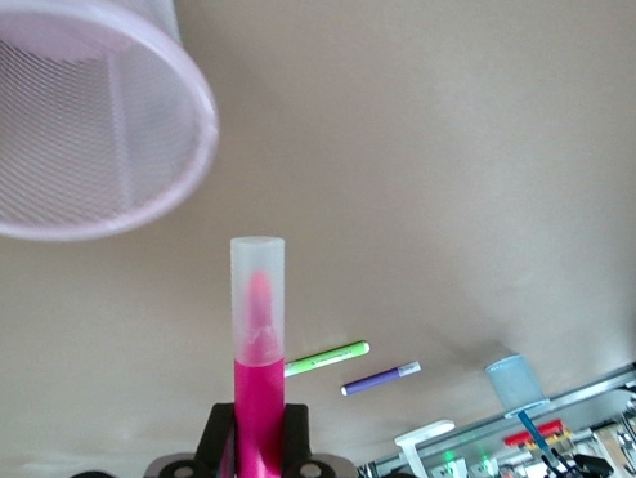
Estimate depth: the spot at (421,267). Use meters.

0.516 meters, roughly.

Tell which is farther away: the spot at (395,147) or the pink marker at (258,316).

The farther one is the spot at (395,147).

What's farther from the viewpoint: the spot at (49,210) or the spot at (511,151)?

It's the spot at (511,151).

